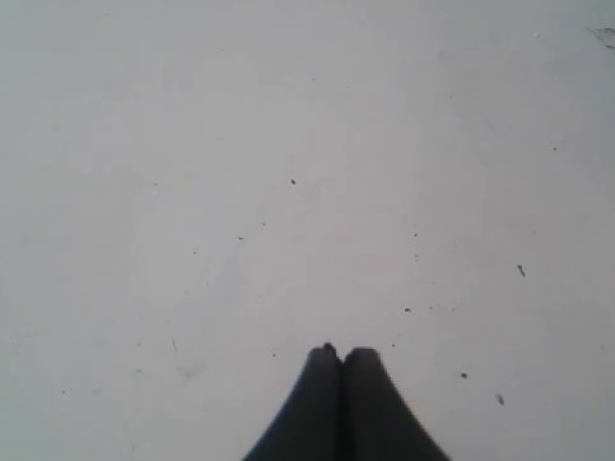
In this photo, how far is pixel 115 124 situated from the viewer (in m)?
0.387

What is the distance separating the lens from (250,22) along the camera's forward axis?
492 mm

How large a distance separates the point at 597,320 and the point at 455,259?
0.226 ft

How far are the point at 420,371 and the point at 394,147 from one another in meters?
0.155

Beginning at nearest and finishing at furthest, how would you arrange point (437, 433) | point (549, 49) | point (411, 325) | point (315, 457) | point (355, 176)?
point (315, 457) < point (437, 433) < point (411, 325) < point (355, 176) < point (549, 49)

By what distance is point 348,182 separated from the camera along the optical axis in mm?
347

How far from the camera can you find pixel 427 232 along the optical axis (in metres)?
0.318

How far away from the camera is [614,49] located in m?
0.471

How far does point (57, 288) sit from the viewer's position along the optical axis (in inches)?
11.60

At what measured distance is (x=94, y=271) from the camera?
0.988 feet

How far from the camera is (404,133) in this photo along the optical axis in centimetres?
38.3

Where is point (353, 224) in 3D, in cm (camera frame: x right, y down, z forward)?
(2.4, -0.3, 32.2)

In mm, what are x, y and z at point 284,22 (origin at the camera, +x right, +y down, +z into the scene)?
(-18, -163, 493)

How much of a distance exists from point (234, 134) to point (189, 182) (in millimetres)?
50

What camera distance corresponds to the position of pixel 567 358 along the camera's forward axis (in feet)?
0.866

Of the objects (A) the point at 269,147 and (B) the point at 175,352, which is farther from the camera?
(A) the point at 269,147

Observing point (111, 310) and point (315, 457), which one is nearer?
point (315, 457)

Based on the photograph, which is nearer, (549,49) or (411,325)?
(411,325)

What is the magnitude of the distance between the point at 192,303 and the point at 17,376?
75 mm

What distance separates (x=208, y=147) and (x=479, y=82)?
194 millimetres

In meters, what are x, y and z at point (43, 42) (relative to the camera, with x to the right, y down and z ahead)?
(-0.189, -0.135, 0.462)

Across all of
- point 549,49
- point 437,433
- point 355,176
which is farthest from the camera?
point 549,49

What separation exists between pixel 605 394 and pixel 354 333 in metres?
0.105
